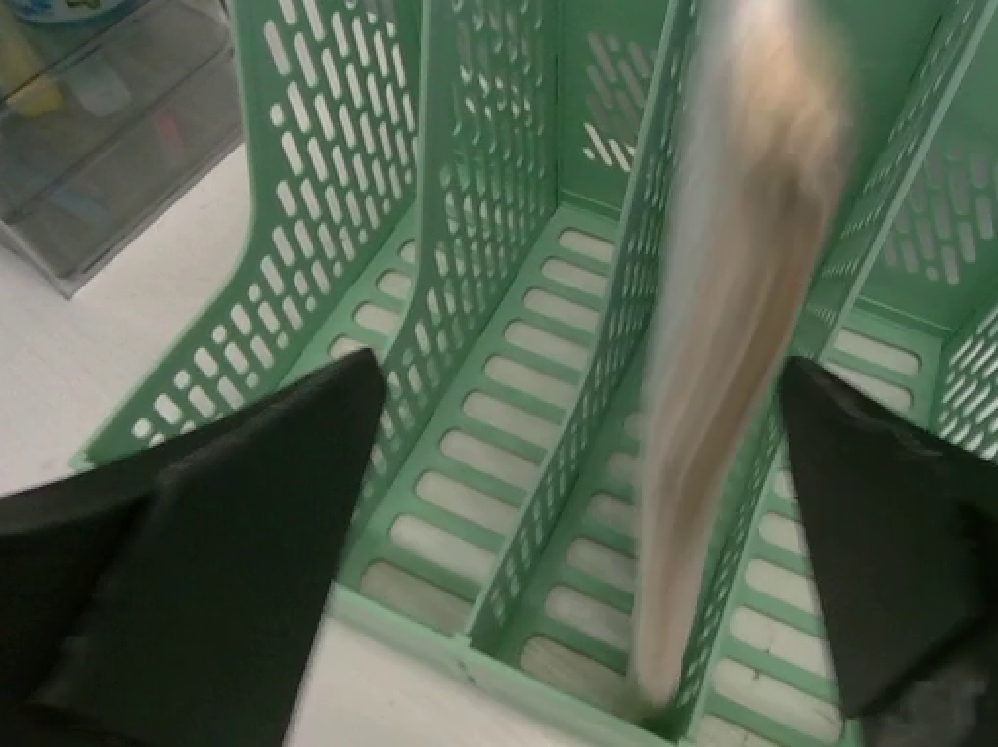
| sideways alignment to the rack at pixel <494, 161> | 4.7 centimetres to the left |
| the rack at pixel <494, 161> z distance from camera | 34.5 centimetres |
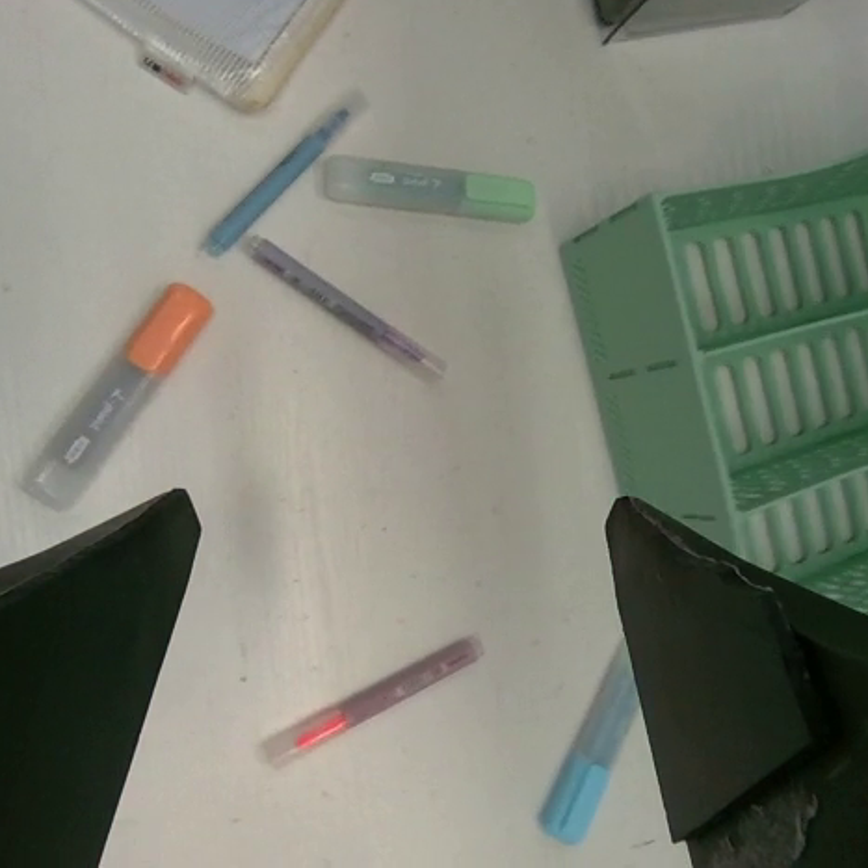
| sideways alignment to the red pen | 2.4 centimetres to the left |
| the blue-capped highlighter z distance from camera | 39.5 centimetres |
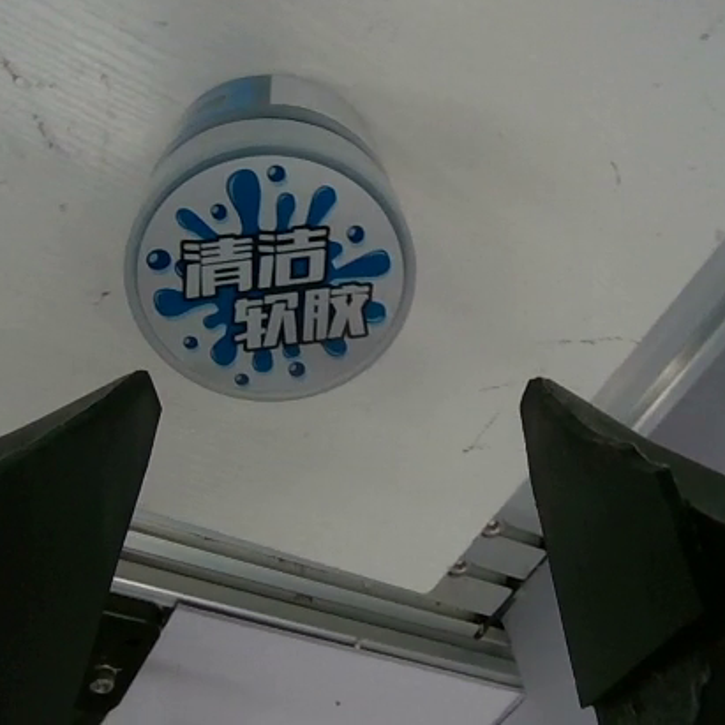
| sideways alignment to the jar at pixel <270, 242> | 1.4 centimetres to the left |
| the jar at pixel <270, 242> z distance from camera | 14.7 centimetres |
